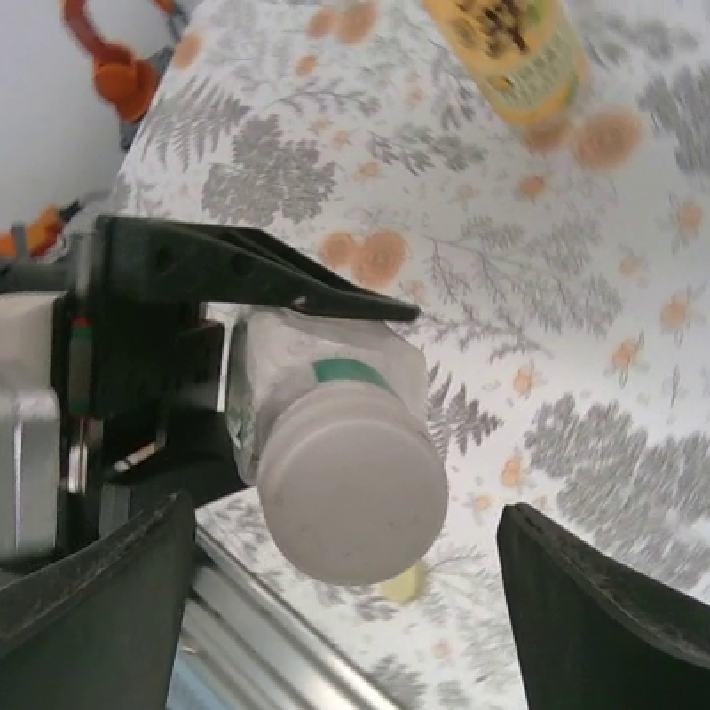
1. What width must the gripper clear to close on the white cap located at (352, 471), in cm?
About 3.8 cm
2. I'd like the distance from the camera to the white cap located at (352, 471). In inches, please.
About 5.6 in
